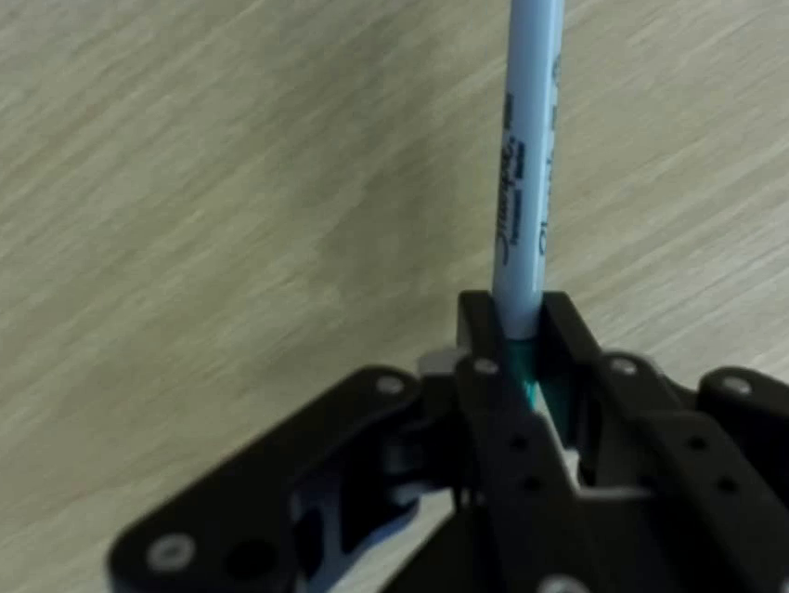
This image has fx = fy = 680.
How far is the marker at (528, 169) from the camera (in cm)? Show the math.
True size ~ 1.1 cm
Edges: (500, 168), (551, 171)
Apparent size = sqrt((551 - 500)**2 + (171 - 168)**2) = 51 px
Depth = focal length * true size / apparent size = 680 * 1.1 / 51 = 14.7 cm
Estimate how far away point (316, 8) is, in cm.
15.6
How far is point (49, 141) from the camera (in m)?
0.16
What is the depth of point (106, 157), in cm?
16.3
